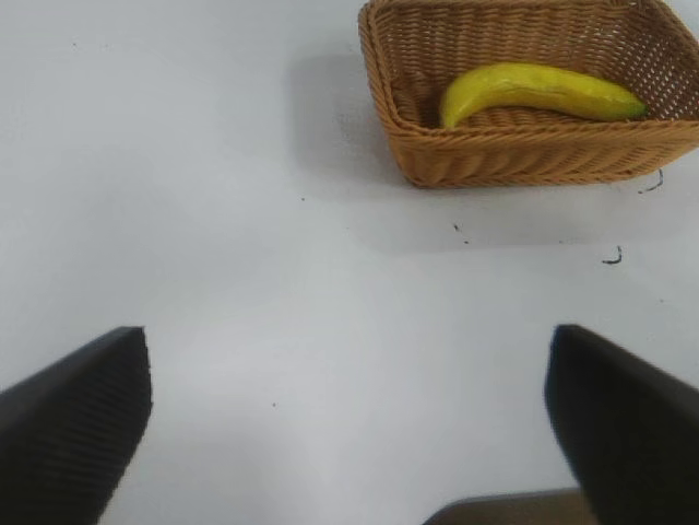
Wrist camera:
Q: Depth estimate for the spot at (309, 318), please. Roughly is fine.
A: 14 inches
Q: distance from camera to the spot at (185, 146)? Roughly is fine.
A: 17 inches
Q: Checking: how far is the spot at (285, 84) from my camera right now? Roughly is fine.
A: 20 inches
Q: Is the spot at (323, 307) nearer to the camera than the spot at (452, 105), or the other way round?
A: the spot at (323, 307)
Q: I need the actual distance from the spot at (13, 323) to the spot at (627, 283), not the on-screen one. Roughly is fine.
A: 16 inches
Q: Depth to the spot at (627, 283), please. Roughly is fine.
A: 15 inches
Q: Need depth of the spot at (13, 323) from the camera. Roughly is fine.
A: 14 inches
